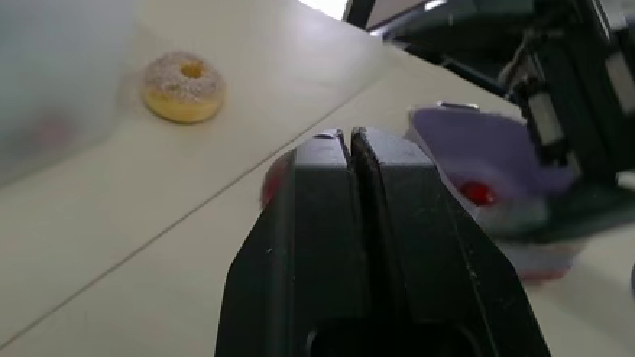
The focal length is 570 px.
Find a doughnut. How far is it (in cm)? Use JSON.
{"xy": [184, 90], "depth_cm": 49.3}
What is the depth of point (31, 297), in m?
0.321
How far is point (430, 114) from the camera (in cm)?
50.3
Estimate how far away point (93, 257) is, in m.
0.357
